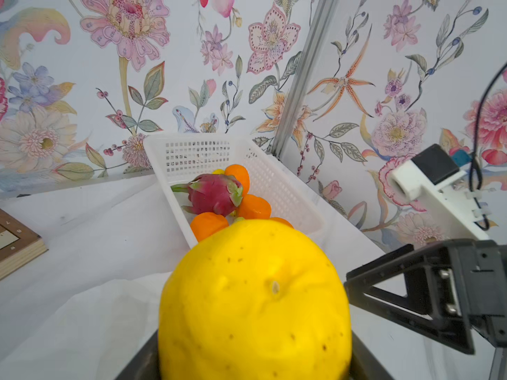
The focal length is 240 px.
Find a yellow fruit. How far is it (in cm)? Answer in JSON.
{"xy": [256, 319], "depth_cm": 6.6}
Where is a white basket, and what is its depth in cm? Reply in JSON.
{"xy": [183, 155], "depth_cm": 55.8}
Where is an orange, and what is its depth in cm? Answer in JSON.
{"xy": [206, 222], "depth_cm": 41.3}
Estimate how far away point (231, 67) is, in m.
0.61
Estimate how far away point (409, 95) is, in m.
0.55
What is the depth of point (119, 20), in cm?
42.6
